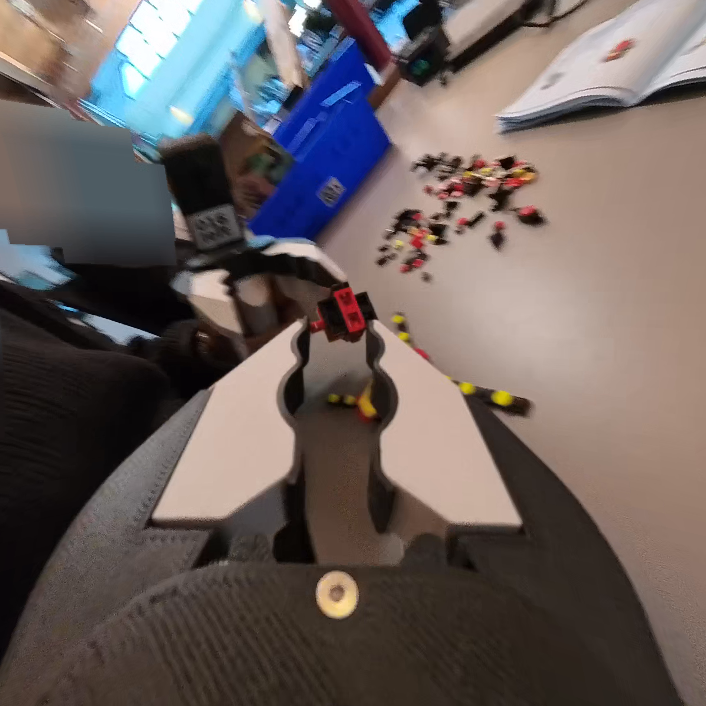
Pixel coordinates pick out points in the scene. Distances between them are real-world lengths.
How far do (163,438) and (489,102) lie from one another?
1.651ft

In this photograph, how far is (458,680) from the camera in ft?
0.140

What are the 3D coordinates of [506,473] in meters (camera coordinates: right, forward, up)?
(0.031, 0.073, -0.025)

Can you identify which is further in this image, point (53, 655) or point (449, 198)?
point (449, 198)

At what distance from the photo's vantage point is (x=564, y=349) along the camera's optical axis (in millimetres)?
190

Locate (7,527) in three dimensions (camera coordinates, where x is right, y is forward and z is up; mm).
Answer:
(-166, 160, -83)

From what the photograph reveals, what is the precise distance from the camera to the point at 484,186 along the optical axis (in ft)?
1.078

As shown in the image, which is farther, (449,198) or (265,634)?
(449,198)

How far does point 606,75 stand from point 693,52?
0.048 m

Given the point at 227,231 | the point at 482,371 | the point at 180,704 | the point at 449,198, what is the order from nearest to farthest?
the point at 180,704 < the point at 482,371 < the point at 227,231 < the point at 449,198

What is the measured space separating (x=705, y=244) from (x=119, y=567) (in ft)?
0.810

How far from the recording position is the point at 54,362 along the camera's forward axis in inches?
9.20

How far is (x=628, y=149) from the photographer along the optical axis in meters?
0.233

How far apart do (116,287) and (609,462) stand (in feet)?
3.178

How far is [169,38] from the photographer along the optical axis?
4.535 meters

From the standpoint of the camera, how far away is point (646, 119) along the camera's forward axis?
9.28 inches

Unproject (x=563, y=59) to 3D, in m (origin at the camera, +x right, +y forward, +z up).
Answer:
(0.196, 0.336, 0.275)

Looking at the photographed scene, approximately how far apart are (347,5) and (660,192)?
965 millimetres

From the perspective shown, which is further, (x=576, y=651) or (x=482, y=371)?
(x=482, y=371)

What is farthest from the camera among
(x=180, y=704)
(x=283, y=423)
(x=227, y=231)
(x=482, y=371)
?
(x=227, y=231)

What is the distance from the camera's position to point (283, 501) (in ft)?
0.228

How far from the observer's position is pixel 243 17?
4642mm

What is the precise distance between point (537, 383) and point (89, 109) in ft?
21.331
